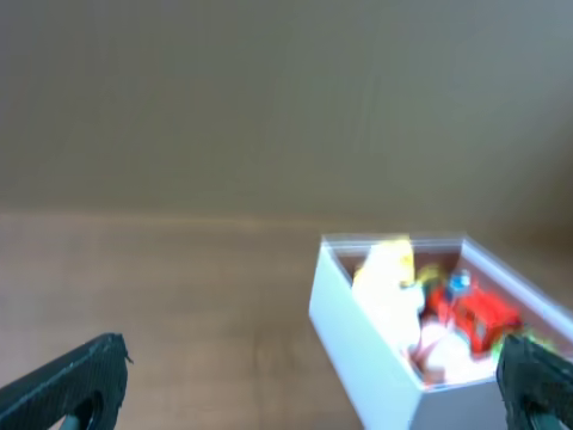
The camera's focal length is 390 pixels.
Is the point at (151,191) or the point at (248,317) the nearer one? Format: JSON

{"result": "point at (248,317)"}

Based on this photo, what's the distance between the point at (208,120) and the point at (37,315)? Answer in cm. Format: JSON

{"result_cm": 32.8}

Judging from the image, how far is the point at (151,191) from the point at (406,126)? Answer in cm. Format: JSON

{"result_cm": 42.5}

I want to know how far the point at (241,189) is from the camera. Answer in cm. Format: JSON

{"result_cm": 63.5}

How far is the point at (134,235) from the point at (248,317)? Answer in cm. Format: JSON

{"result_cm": 22.9}

How far does the camera sit from the point at (134,235)? Answer in cm. Format: JSON

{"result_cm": 55.4}

